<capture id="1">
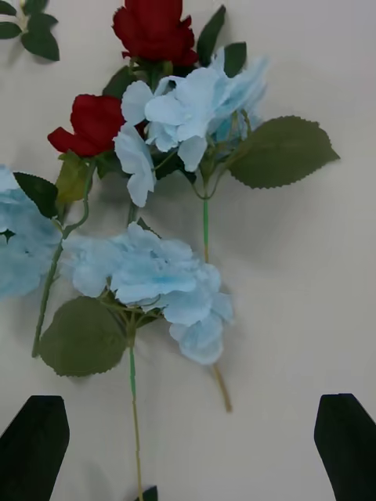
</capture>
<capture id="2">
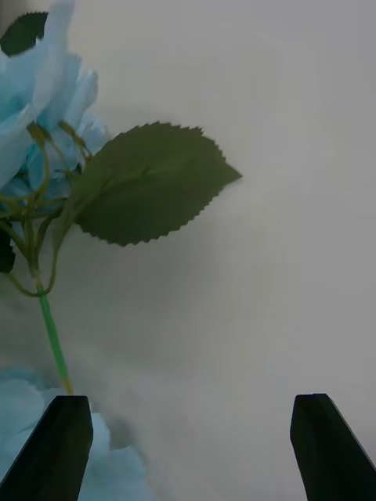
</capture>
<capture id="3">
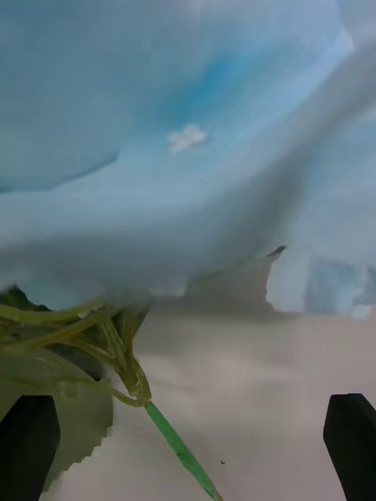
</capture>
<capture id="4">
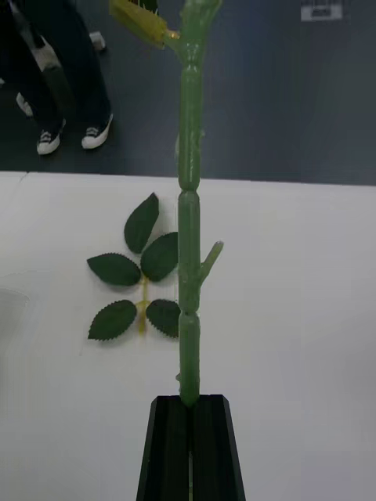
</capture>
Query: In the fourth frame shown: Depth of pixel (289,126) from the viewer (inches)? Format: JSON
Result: {"answer_in": 49.2}
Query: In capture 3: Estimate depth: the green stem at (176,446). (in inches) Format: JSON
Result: {"answer_in": 5.2}
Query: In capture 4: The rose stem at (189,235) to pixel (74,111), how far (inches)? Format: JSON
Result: {"answer_in": 68.9}
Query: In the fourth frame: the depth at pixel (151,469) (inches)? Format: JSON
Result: {"answer_in": 2.8}
